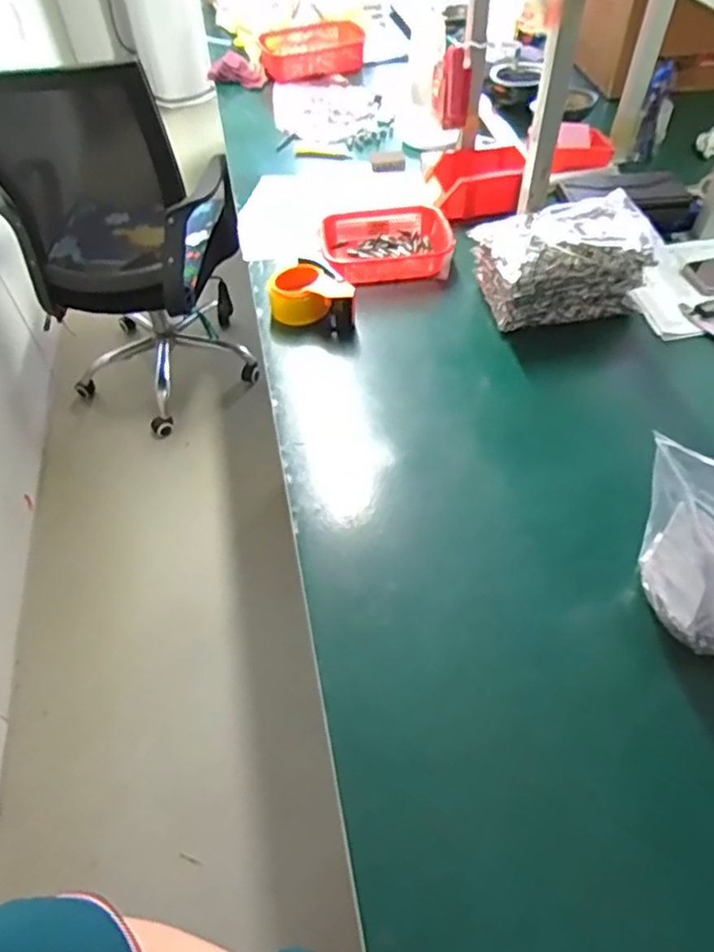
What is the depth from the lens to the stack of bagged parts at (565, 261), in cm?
95.8
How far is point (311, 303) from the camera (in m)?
0.96
